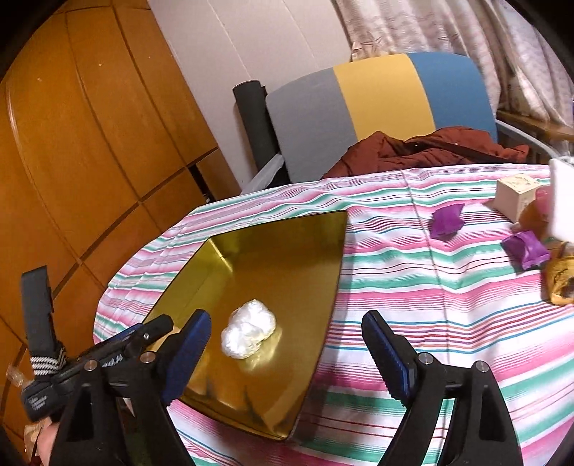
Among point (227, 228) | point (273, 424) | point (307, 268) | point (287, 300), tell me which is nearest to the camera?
point (273, 424)

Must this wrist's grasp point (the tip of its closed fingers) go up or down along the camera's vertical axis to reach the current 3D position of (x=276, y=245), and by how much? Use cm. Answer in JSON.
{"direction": "up", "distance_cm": 4.7}

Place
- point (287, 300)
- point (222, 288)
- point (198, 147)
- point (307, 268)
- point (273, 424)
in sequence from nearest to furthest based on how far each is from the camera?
point (273, 424)
point (287, 300)
point (307, 268)
point (222, 288)
point (198, 147)

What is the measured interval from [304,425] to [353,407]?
4.4 centimetres

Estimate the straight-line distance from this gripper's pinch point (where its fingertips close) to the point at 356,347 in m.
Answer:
0.10

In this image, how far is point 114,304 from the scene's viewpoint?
1.569 feet

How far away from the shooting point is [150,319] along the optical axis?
27.8 centimetres

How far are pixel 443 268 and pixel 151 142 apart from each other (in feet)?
3.85

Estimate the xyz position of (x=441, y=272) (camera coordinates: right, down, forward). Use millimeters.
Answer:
(173, 24, 200)

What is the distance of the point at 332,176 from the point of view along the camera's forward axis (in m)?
0.59

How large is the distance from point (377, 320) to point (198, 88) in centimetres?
157.2

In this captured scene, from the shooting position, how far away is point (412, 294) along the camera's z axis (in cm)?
19.8

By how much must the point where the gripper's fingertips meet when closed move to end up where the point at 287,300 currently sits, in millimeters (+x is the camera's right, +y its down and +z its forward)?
(1, 26, 145)

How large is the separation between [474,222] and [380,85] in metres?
0.81

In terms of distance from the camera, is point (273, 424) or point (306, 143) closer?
point (273, 424)

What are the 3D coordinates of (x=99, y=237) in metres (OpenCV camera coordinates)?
(-0.684, -0.052, 0.597)

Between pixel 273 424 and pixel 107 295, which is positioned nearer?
pixel 273 424

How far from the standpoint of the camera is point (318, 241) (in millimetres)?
329

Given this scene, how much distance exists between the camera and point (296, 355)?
0.21 meters

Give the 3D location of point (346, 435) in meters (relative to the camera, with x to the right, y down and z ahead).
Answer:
(0.047, 0.143, 0.122)

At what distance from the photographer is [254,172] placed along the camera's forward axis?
56.32 inches

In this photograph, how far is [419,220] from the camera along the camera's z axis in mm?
277

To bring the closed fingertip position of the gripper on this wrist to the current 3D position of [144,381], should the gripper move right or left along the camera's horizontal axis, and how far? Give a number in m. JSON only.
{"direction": "left", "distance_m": 0.052}

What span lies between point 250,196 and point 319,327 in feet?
1.65

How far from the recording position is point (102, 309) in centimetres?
48.6

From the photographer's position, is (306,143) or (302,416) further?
(306,143)

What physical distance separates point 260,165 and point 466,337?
1.20 meters
